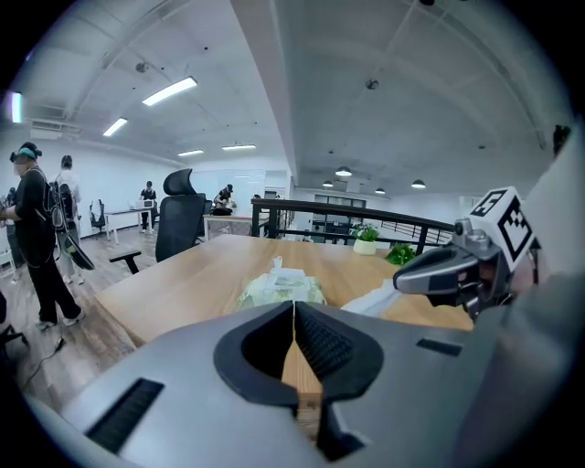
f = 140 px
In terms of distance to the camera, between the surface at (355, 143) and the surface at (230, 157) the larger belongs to the surface at (230, 157).
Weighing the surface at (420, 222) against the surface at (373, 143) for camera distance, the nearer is the surface at (420, 222).
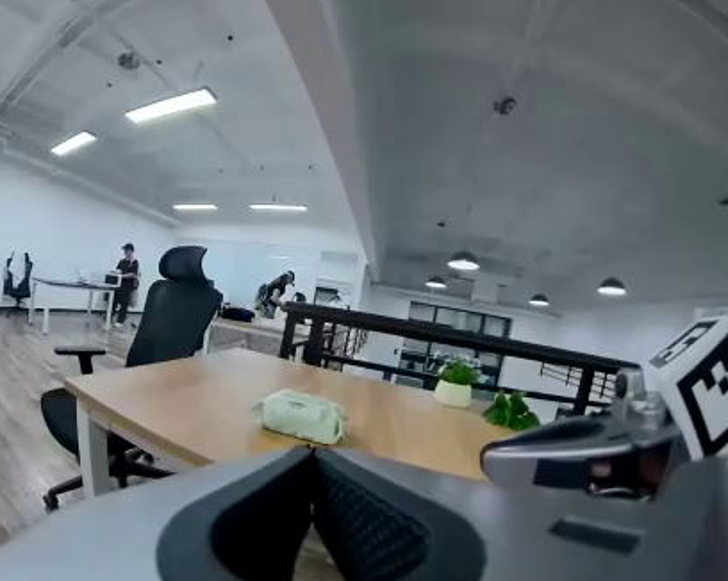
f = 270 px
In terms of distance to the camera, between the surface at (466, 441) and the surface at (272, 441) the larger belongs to the surface at (466, 441).
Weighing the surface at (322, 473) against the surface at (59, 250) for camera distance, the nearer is the surface at (322, 473).
